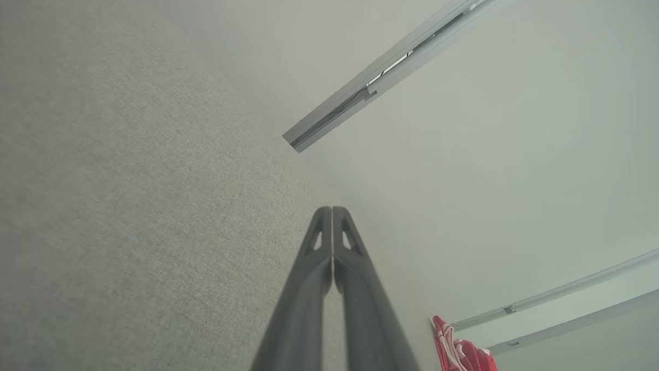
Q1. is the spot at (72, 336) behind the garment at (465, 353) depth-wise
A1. Nope

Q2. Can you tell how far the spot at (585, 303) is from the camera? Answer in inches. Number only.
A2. 38.1

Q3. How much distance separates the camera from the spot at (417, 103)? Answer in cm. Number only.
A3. 66.1

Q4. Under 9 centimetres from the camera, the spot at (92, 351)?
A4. Nope

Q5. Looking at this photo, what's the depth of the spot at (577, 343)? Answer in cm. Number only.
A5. 96.2

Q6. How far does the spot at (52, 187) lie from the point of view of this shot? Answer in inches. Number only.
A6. 5.3

